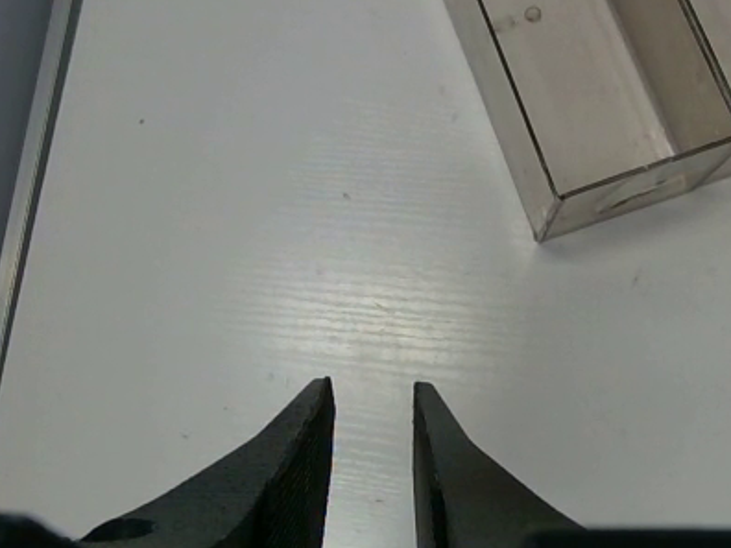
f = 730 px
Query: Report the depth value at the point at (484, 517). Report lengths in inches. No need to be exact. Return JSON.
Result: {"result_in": 3}
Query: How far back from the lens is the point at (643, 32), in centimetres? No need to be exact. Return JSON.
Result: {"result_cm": 34}
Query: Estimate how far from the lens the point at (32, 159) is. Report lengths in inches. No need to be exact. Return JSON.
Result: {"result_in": 15}
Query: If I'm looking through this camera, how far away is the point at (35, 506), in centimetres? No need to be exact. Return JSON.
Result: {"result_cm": 33}
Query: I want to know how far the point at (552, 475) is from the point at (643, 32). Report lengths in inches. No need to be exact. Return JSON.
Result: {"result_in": 8}
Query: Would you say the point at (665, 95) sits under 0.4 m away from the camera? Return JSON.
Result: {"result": true}
